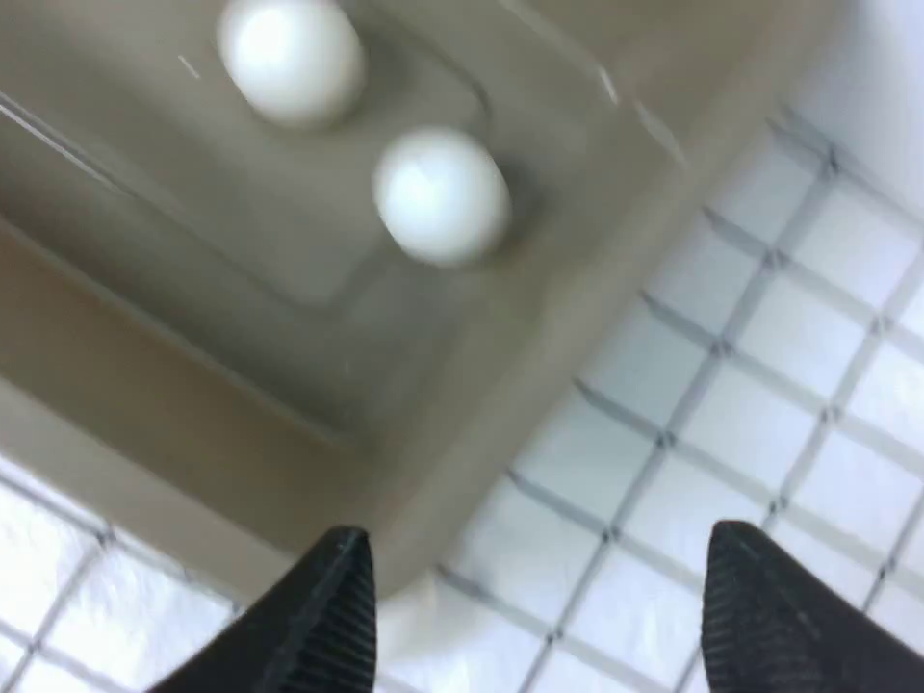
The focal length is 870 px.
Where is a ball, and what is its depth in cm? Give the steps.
Position in the image: (440, 186)
Endpoints: (408, 133), (475, 259)
Size in the image = √((475 − 408)² + (259 − 133)²) = 143 px
Actual size ≈ 4.4 cm
Depth = focal length × actual size ÷ size in the image = 870 × 4.4 ÷ 143 = 26.8 cm
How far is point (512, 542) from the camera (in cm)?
29.5
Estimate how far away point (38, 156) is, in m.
0.272
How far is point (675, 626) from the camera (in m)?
0.302
